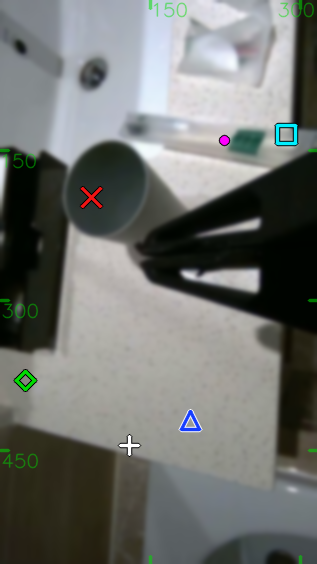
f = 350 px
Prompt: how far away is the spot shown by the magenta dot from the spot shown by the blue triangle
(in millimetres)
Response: 273 mm.

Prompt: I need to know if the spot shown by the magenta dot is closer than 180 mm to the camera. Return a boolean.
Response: False

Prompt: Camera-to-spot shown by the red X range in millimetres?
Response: 311 mm.

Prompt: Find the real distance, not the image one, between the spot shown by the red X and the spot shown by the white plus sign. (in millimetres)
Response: 253 mm.

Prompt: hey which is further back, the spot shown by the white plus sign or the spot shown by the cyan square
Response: The spot shown by the white plus sign.

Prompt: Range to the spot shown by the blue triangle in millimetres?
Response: 338 mm.

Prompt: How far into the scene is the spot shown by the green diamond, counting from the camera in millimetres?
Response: 427 mm.

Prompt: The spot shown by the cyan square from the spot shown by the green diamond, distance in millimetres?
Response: 393 mm.

